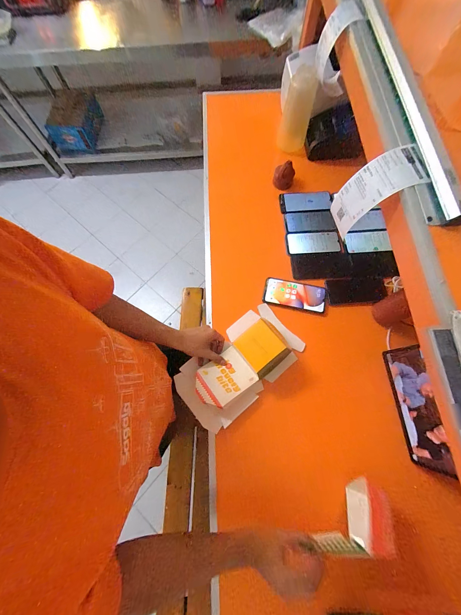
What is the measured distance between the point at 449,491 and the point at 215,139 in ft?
5.008

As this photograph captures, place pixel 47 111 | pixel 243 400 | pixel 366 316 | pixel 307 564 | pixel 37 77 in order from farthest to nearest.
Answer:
1. pixel 47 111
2. pixel 37 77
3. pixel 366 316
4. pixel 243 400
5. pixel 307 564

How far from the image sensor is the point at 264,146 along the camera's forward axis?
1.191 m

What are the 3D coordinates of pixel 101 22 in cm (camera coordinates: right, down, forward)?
(-68.6, -152.0, 128.1)

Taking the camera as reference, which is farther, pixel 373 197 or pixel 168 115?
pixel 168 115

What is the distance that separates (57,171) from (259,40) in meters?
1.481

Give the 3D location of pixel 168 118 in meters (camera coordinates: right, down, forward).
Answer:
(-0.415, -1.261, 1.609)

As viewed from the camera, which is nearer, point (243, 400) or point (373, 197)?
point (373, 197)

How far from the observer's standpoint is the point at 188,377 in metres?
0.598

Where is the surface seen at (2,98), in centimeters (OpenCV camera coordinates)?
(-120.9, -110.8, 127.3)

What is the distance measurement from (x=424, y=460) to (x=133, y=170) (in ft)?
7.068

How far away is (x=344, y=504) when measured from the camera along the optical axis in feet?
1.630

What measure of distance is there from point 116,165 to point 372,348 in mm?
1988

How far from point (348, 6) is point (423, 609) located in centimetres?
120.6

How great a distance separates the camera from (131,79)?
1579 mm

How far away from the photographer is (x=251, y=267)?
1.152 m

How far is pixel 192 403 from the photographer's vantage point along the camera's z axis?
577 millimetres

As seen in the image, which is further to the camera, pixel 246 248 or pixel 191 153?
pixel 191 153

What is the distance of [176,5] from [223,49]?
0.272 m

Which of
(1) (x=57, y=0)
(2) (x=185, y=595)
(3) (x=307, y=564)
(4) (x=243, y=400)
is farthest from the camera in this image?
(1) (x=57, y=0)

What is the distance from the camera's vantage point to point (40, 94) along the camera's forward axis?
1.744 m

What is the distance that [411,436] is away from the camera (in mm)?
531

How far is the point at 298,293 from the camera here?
2.181 feet
